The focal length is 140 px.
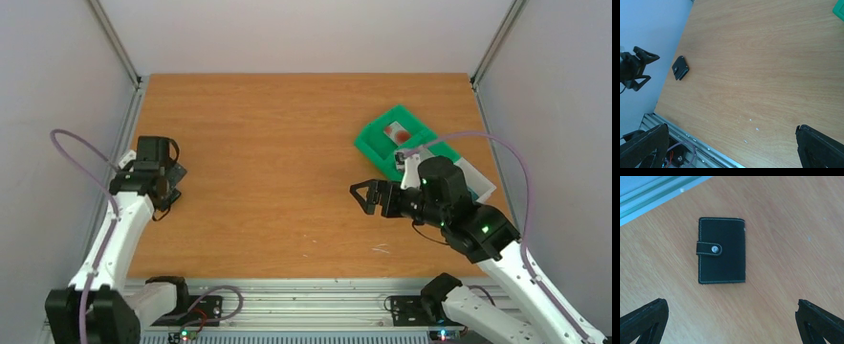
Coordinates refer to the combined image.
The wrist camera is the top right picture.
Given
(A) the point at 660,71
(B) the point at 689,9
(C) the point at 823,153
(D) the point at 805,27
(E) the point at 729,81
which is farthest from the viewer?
(B) the point at 689,9

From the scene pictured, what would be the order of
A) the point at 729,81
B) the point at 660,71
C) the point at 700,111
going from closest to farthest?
the point at 729,81 < the point at 700,111 < the point at 660,71

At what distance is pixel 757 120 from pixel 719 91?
0.542 ft

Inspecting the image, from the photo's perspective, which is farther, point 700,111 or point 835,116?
point 700,111

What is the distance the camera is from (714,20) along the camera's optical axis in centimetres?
60.1

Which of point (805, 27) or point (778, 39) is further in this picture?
point (778, 39)

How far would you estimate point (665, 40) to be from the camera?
752 millimetres

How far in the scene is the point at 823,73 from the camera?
29.5 centimetres

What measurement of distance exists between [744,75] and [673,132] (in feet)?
1.213

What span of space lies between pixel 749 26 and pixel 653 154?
0.461m

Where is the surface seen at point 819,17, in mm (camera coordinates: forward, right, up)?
(333, 213, 161)

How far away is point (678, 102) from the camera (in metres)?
0.579

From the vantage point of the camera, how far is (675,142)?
501 millimetres

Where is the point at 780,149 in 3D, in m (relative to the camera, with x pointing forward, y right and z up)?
(0.302, 0.106, -0.143)

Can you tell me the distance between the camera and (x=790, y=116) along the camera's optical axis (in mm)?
309

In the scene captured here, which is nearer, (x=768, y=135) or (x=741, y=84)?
(x=768, y=135)

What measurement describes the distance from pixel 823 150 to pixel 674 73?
65.3 centimetres

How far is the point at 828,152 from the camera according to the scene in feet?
0.212

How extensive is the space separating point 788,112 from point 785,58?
13.7cm

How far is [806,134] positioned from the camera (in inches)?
3.23

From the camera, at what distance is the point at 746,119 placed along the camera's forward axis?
37.1 cm

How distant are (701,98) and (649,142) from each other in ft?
1.419

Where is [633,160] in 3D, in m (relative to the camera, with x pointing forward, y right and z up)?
(0.064, -0.045, -0.035)
